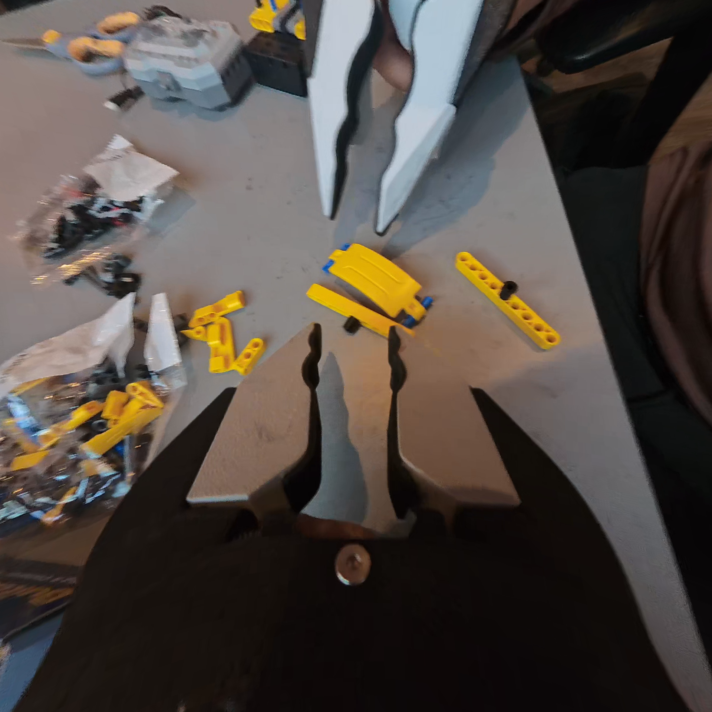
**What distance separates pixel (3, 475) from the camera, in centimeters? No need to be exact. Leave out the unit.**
17

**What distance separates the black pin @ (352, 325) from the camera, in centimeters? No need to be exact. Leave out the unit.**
17

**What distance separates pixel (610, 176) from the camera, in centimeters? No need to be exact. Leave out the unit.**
29

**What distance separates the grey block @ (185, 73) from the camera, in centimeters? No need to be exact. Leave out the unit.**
23

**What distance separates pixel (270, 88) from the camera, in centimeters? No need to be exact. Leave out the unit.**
26

